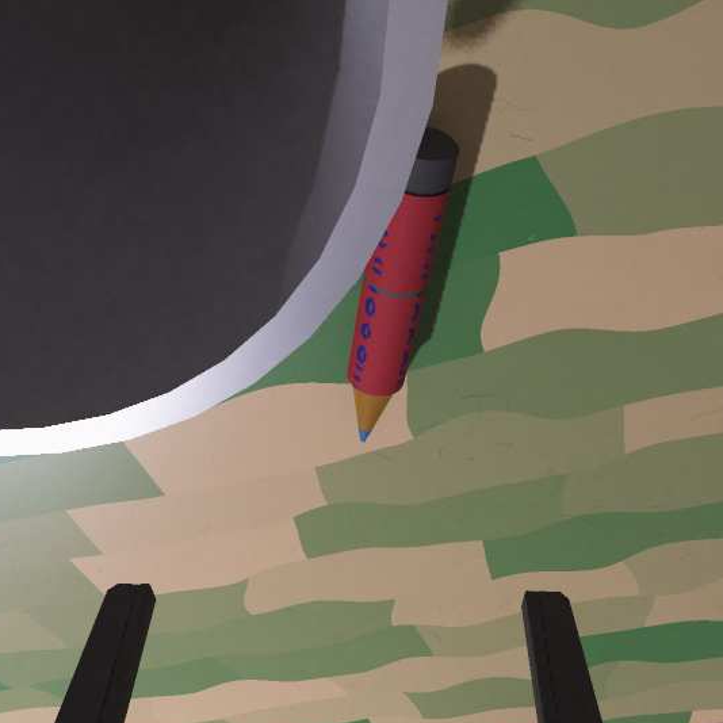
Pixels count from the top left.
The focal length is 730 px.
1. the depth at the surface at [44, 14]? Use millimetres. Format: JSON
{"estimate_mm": 104}
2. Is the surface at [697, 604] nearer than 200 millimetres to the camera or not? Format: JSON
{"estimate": false}
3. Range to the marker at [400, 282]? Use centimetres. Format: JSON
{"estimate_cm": 16.6}
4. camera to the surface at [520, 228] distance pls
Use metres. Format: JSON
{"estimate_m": 0.174}
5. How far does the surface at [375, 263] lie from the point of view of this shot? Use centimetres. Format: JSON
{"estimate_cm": 16.6}
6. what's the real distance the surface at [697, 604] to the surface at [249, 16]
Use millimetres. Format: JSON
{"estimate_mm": 269}
